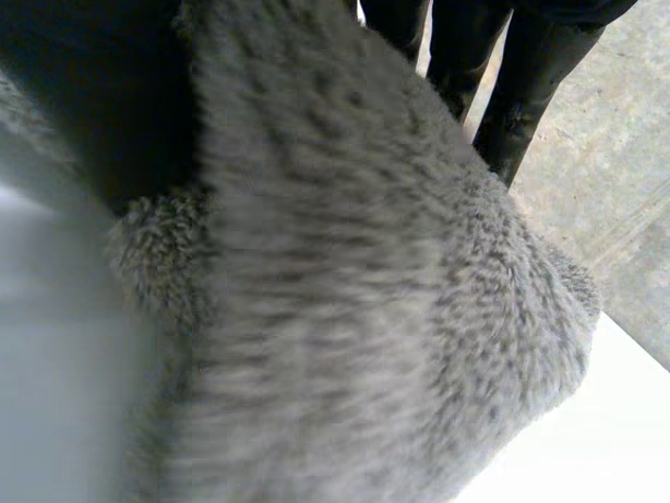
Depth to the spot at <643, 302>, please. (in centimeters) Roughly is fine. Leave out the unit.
55
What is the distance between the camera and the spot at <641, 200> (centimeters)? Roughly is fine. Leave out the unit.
55
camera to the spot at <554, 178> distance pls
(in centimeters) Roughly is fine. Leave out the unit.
62
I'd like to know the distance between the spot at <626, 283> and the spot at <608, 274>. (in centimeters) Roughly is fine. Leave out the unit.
2
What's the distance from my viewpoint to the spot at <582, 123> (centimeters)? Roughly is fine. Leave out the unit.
60
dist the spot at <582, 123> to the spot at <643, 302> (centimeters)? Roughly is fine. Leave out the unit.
25
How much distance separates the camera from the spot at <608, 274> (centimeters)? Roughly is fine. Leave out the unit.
57
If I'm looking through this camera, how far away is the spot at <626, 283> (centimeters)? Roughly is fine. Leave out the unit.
56
